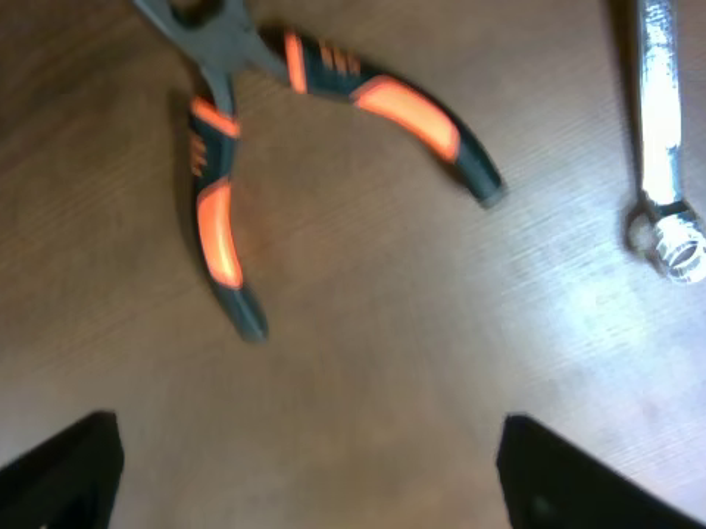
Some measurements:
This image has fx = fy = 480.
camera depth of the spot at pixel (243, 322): 192 mm
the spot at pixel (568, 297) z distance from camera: 207 mm
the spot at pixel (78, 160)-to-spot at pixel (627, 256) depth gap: 35 mm
